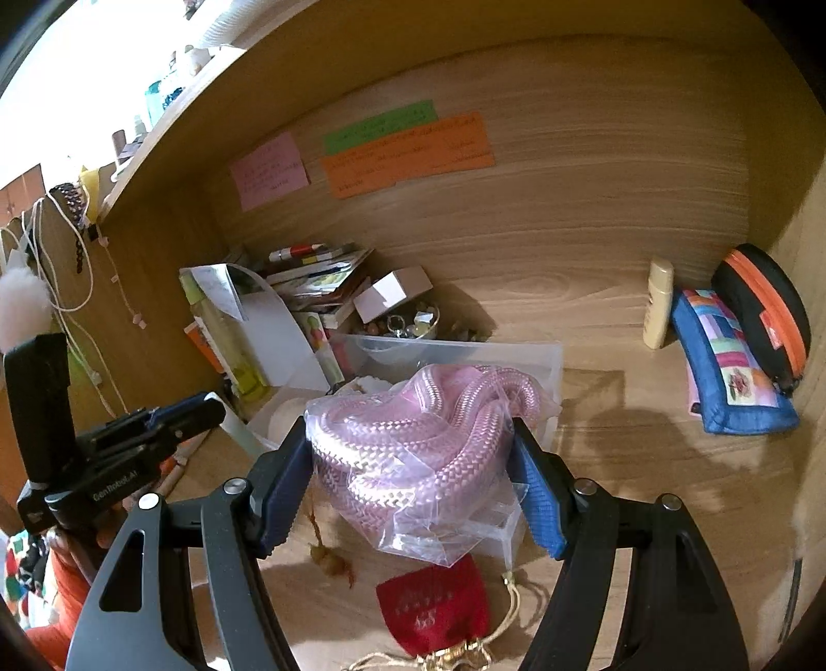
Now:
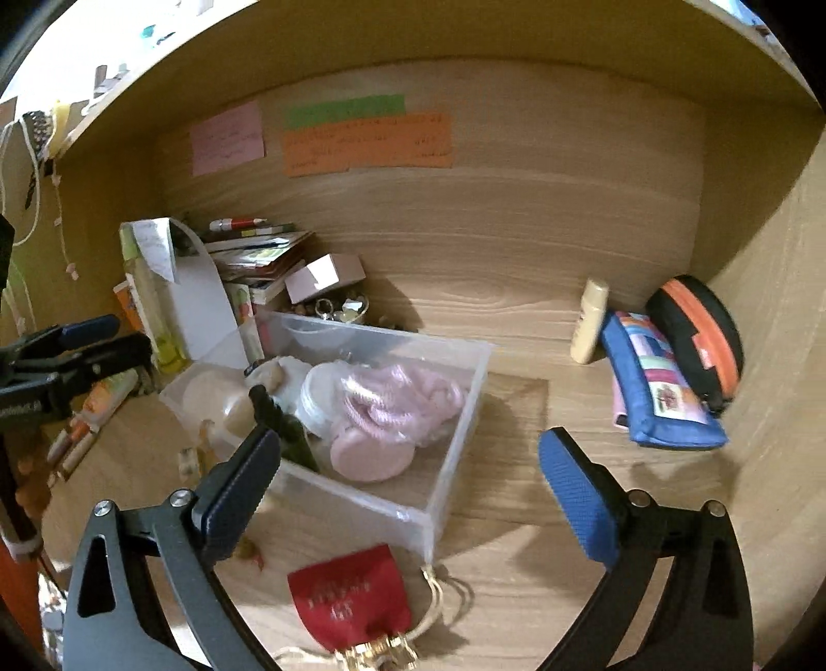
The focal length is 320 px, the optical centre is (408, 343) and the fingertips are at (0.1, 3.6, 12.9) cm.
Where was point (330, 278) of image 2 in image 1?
[397, 295]
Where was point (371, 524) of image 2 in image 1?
[455, 535]
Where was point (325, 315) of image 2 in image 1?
[398, 331]
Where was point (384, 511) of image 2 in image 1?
[466, 521]
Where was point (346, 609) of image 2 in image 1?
[429, 617]
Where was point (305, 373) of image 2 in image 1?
[385, 391]
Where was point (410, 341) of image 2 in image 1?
[481, 349]
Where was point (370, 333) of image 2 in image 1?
[441, 346]
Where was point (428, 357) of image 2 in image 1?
[503, 360]
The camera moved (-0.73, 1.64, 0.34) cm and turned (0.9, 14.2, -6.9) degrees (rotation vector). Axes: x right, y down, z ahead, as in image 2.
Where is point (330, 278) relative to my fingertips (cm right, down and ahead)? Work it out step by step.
Same point in image 1: (397, 295)
Lens distortion: too large to triangulate
Depth by eye ≈ 33.2 cm
Right of the camera ≈ -8.4 cm
Down from the camera ≈ -7.0 cm
Offset = (right, down, depth) - fingertips = (-8.4, -7.0, 33.2) - (0.1, 3.6, 12.9) = (-8.5, -10.6, 20.3) cm
Between the fingers? no
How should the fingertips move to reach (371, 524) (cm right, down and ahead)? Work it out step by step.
Same point in image 1: (455, 535)
Lens distortion: too large to triangulate
Depth by eye ≈ 17.6 cm
Right of the camera ≈ -2.3 cm
Down from the camera ≈ 11.3 cm
Offset = (right, down, depth) - fingertips = (-2.3, 11.3, 17.6) - (0.1, 3.6, 12.9) = (-2.4, 7.7, 4.7) cm
Between the fingers? no
